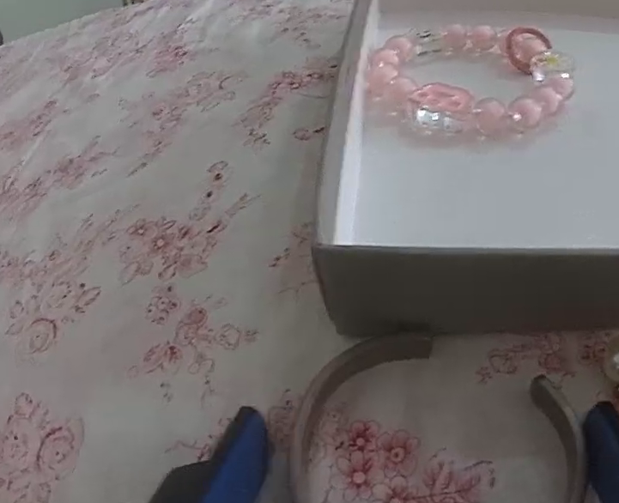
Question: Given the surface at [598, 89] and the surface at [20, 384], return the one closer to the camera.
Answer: the surface at [20, 384]

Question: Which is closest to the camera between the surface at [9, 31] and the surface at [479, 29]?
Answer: the surface at [479, 29]

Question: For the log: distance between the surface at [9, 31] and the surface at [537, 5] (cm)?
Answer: 103.4 cm

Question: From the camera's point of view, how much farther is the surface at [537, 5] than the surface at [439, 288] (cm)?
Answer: 12.3 cm

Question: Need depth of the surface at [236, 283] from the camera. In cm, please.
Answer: 15.7 cm

